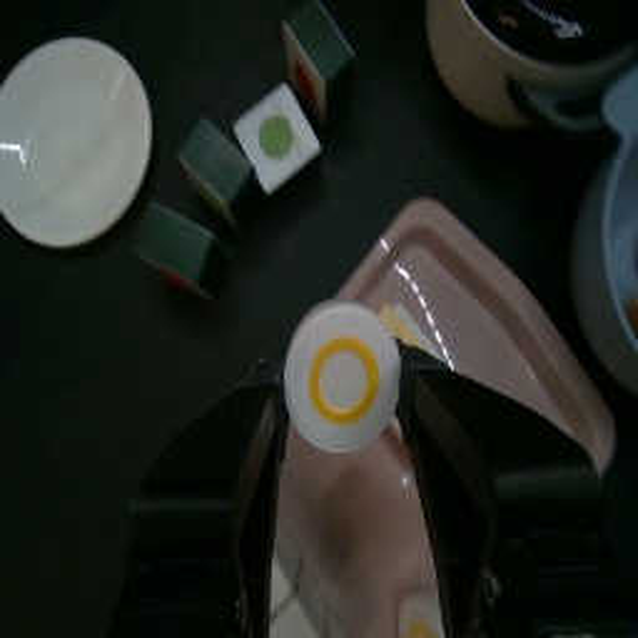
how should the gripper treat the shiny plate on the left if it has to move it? gently, by the rim
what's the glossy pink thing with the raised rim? a pink tray or plate
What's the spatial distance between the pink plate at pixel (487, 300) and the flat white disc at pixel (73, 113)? approx. 26.1 centimetres
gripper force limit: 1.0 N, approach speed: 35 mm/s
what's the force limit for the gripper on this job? the gripper force limit is 1.0 N.
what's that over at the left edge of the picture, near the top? it's a round white plate.
